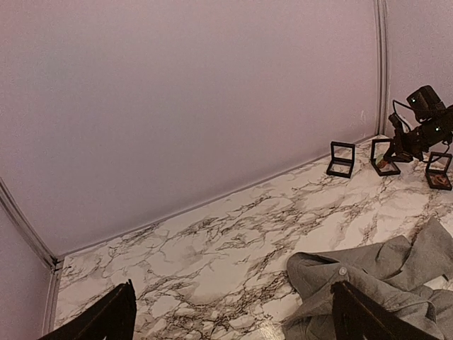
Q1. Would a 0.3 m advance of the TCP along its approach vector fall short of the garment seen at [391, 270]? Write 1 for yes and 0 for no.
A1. 0

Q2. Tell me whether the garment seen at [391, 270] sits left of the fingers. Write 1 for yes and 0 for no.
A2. 0

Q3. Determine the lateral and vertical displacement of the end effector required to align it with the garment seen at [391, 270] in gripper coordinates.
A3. right 0.272 m; down 0.197 m

